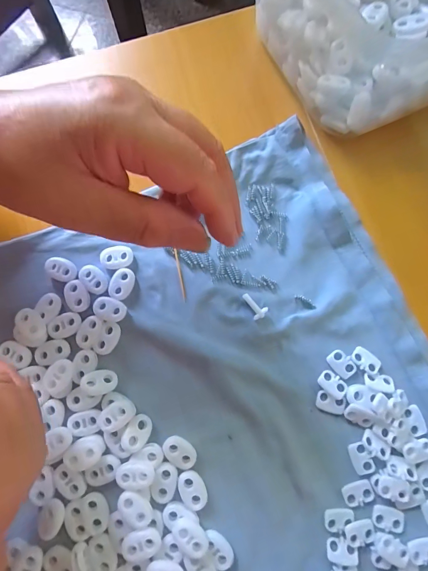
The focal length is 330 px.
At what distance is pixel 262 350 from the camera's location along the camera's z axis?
21.5 cm

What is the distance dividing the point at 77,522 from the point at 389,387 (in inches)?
8.16

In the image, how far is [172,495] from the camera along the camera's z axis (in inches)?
7.80

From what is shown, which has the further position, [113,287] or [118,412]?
[113,287]

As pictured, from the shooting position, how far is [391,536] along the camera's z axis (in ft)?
0.64

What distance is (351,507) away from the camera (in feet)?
0.65

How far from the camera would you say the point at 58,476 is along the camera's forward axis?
0.20 metres

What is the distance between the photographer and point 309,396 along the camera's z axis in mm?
212

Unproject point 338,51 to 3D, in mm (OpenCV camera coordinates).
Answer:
(84, -158, 222)

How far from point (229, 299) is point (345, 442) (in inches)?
4.56

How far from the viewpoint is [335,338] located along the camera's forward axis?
0.713 ft

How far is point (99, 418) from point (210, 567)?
106mm

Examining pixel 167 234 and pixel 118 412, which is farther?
pixel 118 412

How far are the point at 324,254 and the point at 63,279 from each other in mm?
179

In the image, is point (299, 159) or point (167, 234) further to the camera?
point (299, 159)

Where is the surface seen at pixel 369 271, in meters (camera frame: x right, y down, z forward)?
(0.106, -0.009, 0.224)

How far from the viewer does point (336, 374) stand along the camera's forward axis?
8.39 inches

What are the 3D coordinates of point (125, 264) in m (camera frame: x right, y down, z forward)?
(-0.061, -0.015, 0.225)

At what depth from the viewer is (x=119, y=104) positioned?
0.12 m

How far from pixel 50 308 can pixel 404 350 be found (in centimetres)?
23.5

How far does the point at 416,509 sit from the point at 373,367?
0.09 meters
